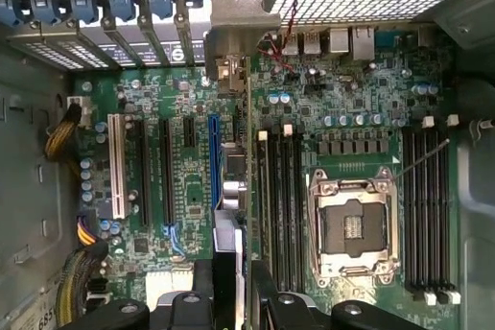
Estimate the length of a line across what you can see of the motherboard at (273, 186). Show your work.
Physical size ≈ 31.9 cm
Edges: (80, 191), (455, 183)
Size in the image = √((455 − 80)² + (191 − 183)²) = 375 px
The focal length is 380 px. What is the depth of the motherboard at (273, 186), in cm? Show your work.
Distance from the camera = focal length × physical size ÷ size in the image = 380 × 31.9 ÷ 375 = 32.3 cm
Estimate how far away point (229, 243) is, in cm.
14.5
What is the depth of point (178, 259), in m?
0.32
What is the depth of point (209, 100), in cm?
31.6
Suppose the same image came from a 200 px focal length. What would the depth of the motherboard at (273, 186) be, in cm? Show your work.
Distance from the camera = focal length × physical size ÷ size in the image = 200 × 31.9 ÷ 375 = 17.0 cm
